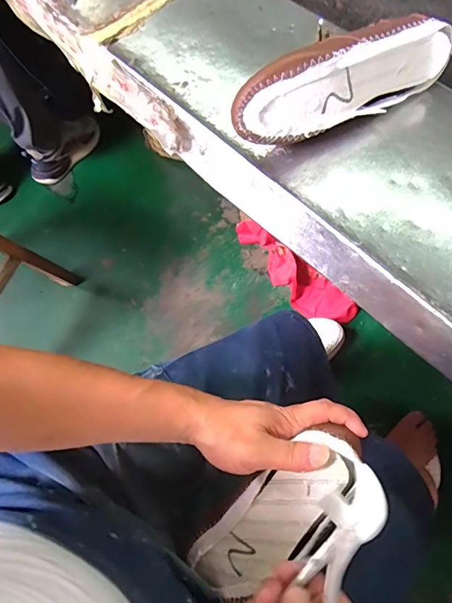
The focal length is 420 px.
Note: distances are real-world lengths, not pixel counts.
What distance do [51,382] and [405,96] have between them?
0.441 m

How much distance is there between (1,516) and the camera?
1.228ft

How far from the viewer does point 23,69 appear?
3.752 feet

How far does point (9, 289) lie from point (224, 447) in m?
0.999

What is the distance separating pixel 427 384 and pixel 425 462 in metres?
0.177

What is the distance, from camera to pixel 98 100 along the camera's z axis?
0.602 m

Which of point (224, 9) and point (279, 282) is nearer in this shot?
point (224, 9)

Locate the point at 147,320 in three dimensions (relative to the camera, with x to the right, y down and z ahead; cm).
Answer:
(-20.6, 4.9, 111.4)

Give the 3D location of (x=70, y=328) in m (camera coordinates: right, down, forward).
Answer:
(-0.404, 0.070, 1.109)

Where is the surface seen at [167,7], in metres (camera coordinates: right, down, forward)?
(-0.077, -0.389, 0.554)

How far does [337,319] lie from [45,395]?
2.661 ft

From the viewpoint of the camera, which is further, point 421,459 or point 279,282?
point 279,282

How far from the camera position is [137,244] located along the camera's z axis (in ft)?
3.894

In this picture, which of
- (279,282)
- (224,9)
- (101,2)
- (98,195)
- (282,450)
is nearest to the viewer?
(282,450)

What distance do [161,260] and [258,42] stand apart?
710mm

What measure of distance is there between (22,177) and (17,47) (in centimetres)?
35.4

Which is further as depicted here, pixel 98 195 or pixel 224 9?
pixel 98 195

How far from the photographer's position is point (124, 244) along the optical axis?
46.83 inches

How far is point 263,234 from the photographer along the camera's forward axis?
110.3cm

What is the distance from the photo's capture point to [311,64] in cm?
36.7

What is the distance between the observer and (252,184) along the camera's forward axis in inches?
16.96

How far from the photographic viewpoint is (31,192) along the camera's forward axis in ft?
4.240

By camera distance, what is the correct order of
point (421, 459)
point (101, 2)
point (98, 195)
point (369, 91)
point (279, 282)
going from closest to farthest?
1. point (369, 91)
2. point (101, 2)
3. point (421, 459)
4. point (279, 282)
5. point (98, 195)
